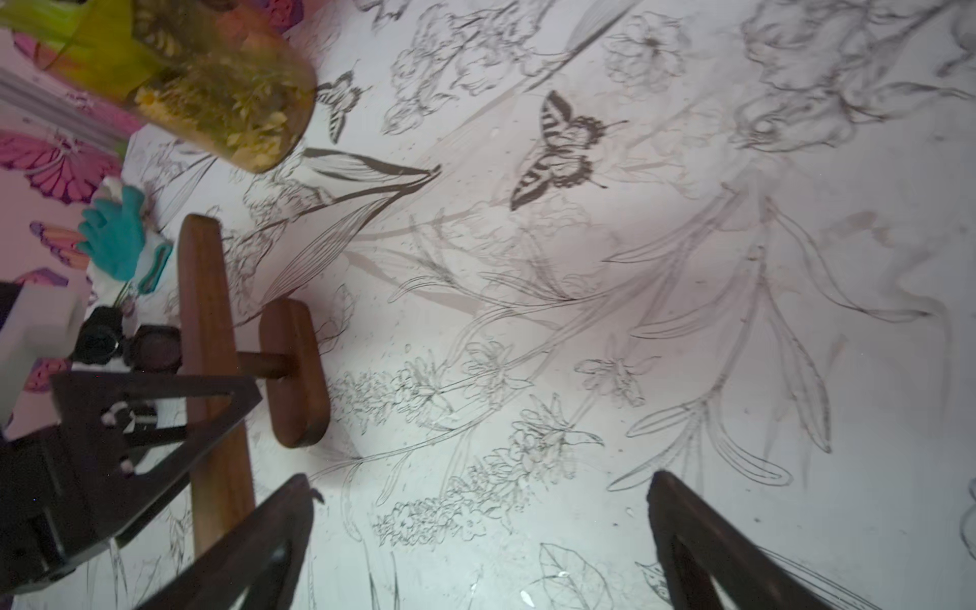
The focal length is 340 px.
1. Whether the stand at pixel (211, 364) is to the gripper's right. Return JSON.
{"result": false}
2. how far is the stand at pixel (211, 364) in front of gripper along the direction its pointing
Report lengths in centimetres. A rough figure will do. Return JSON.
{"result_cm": 12}
